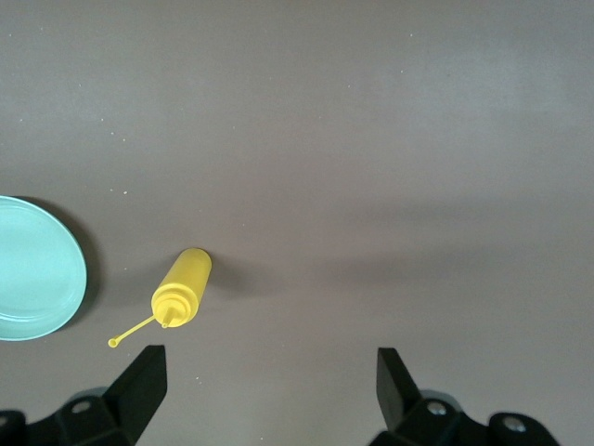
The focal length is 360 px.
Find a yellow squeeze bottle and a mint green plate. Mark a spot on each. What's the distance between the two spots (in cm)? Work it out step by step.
Yellow squeeze bottle: pixel (183, 288), depth ≈ 37.5 cm
Mint green plate: pixel (32, 279), depth ≈ 48.8 cm
Offset in the image plane ≈ 24.5 cm
Depth offset = 48.8 - 37.5 = 11.3 cm
Total distance = √(offset in the image plane² + depth offset²) = √(24.5² + 11.3²) = 27.0 cm
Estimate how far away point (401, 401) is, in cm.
11.4
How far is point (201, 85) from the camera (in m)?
0.457
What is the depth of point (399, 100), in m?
0.481
